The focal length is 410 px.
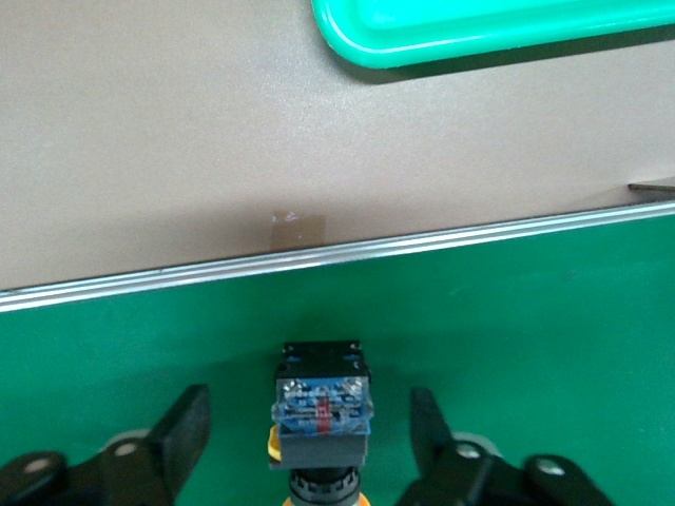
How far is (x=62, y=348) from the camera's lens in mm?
165

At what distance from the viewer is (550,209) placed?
22.9cm

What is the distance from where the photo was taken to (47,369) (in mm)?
167

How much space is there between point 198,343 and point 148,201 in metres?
0.10

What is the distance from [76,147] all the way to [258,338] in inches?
5.85

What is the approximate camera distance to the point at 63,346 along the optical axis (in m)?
0.16

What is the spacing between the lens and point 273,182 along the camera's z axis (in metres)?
0.22

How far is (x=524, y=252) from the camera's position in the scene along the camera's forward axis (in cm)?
16.1

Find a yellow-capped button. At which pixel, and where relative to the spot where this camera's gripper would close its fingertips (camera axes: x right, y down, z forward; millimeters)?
[320,406], offset (4, -8, -25)

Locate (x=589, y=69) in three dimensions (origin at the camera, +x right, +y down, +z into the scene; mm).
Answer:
(130, -97, 212)

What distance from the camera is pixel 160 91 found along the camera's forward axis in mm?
209

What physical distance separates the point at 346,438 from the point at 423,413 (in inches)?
1.08

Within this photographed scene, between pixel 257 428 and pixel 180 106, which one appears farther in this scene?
pixel 180 106

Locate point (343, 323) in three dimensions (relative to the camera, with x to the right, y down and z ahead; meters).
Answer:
(0.001, 0.028, 0.165)

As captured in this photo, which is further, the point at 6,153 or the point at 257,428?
the point at 6,153

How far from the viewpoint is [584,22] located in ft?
0.60
